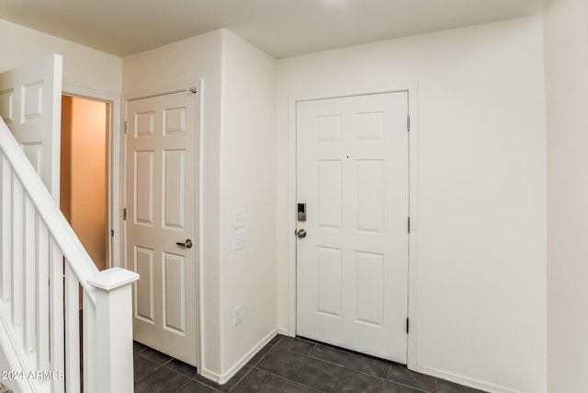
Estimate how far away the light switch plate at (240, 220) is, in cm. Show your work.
Edges: (239, 209), (239, 228)
Physical span ≈ 13.9 cm
Span in pixels = 228 − 209 = 19 px
Focal length ≈ 300 px
Depth = focal length × physical span ÷ span in pixels = 300 × 13.9 ÷ 19 = 219.5 cm
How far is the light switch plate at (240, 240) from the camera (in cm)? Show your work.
Edges: (239, 231), (239, 249)
Physical span ≈ 13.6 cm
Span in pixels = 249 − 231 = 18 px
Depth = focal length × physical span ÷ span in pixels = 300 × 13.6 ÷ 18 = 226.7 cm
